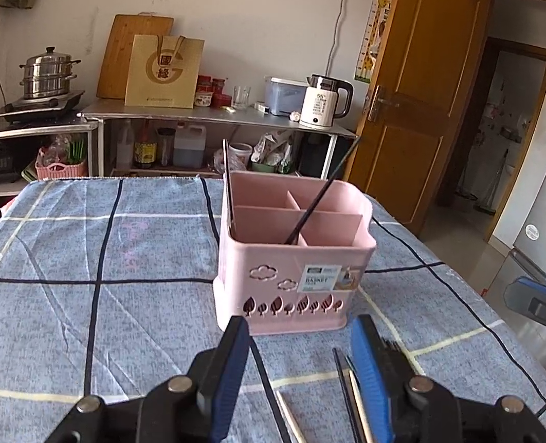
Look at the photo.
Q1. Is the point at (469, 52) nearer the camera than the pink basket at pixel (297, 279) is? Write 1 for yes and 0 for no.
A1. 0

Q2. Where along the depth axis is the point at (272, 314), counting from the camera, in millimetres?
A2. Close to 314 mm.

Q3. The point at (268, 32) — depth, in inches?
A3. It's 57.6 in away.

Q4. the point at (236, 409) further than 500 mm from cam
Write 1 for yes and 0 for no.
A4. 0

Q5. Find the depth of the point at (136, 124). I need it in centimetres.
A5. Estimated at 138.1 cm.

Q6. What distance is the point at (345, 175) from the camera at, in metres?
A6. Roughly 1.545 m from the viewpoint.

